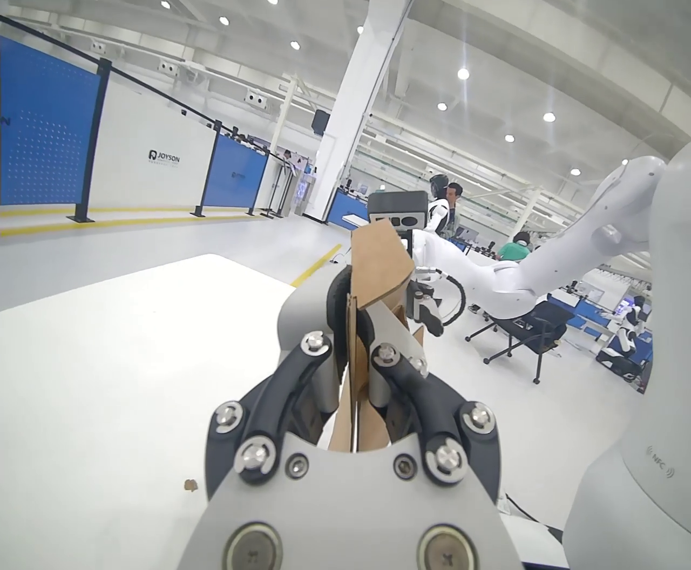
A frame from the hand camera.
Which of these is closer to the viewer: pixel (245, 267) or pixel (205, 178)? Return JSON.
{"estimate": "pixel (245, 267)"}
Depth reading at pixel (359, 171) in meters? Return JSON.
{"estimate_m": 6.27}
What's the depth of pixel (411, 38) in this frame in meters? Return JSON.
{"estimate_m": 4.59}
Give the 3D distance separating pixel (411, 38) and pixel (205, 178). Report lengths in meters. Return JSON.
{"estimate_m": 4.69}
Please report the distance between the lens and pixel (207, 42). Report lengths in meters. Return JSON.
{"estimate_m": 4.92}
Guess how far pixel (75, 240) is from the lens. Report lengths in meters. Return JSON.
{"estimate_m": 1.62}
